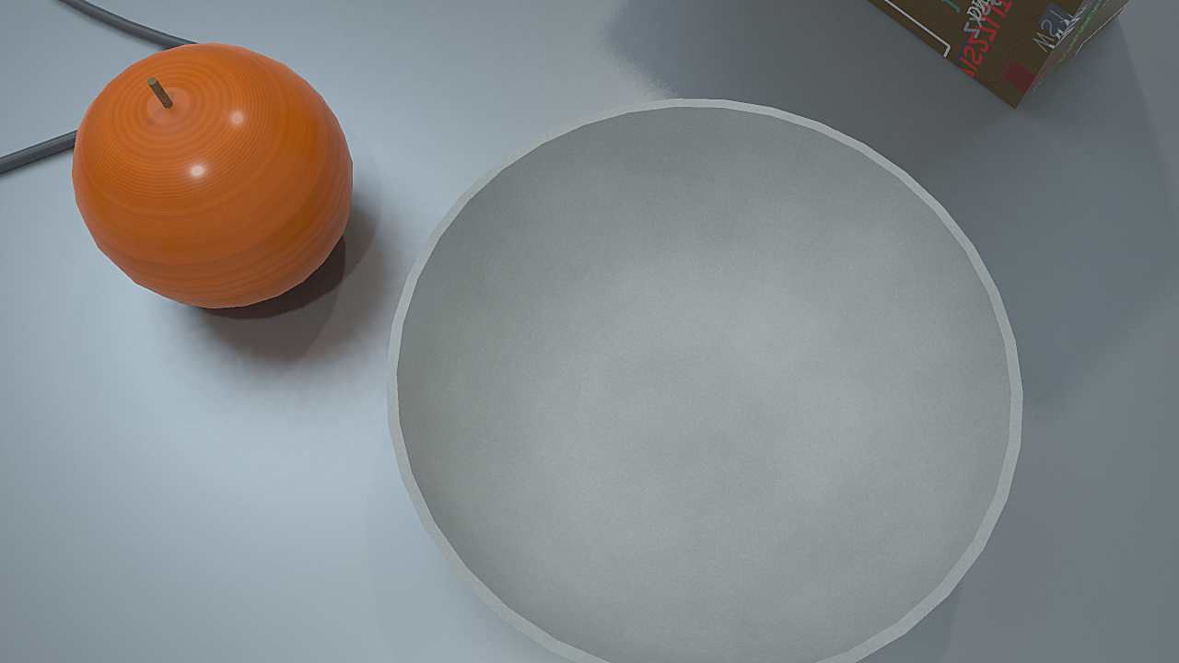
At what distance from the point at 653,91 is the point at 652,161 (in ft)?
0.193

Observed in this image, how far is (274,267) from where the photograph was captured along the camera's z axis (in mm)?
281

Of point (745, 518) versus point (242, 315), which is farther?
point (242, 315)

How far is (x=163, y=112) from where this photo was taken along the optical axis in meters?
0.263

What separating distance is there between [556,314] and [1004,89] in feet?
0.591

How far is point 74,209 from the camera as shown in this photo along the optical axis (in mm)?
338

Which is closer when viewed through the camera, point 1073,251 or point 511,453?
point 511,453

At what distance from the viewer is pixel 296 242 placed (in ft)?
0.921

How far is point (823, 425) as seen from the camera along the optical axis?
0.968 ft

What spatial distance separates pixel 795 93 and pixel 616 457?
5.99 inches

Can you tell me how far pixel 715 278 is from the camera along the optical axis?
1.035 ft

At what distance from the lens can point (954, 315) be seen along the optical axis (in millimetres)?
276

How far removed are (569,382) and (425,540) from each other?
0.214 feet

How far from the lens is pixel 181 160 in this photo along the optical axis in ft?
0.852

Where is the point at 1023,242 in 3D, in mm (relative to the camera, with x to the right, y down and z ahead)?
(146, -30, 324)

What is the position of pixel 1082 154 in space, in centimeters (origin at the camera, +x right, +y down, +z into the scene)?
(17.2, -6.2, 33.7)
